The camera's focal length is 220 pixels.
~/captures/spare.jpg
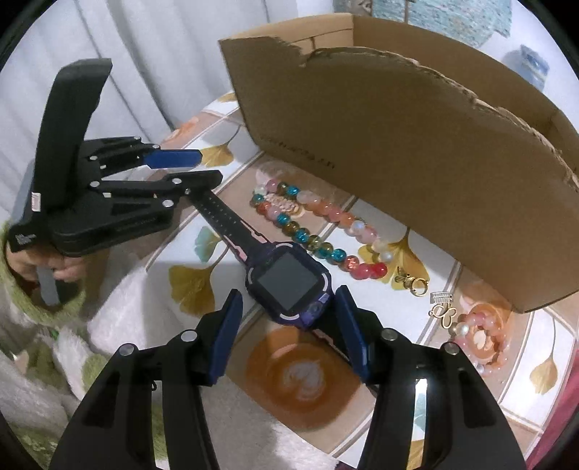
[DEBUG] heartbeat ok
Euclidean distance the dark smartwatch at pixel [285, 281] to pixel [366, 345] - 61 mm
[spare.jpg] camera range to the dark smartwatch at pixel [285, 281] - 124 mm
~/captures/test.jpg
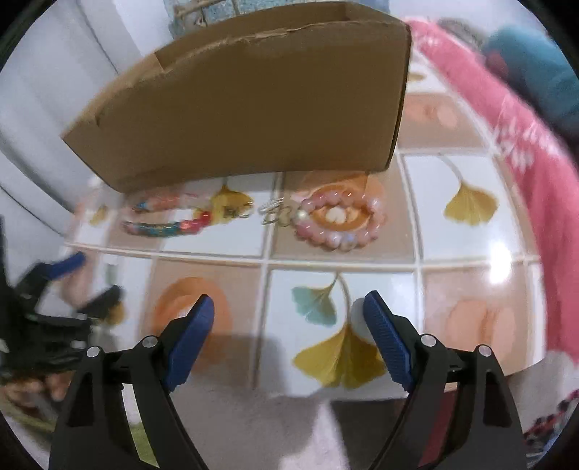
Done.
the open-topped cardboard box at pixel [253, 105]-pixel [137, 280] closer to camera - the open-topped cardboard box at pixel [253, 105]
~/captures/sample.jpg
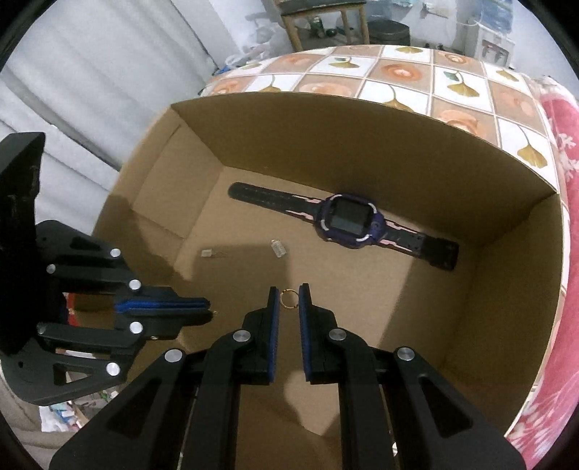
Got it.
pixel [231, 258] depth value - 214 mm
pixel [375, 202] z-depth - 176 mm
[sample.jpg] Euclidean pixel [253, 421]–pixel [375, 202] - 209 mm
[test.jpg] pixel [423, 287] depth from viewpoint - 118 mm
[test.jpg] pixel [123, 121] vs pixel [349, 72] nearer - pixel [349, 72]
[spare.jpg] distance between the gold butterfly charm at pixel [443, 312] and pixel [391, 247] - 62 mm
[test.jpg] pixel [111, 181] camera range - 206 mm
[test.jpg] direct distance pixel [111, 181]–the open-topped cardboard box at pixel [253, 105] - 213 mm
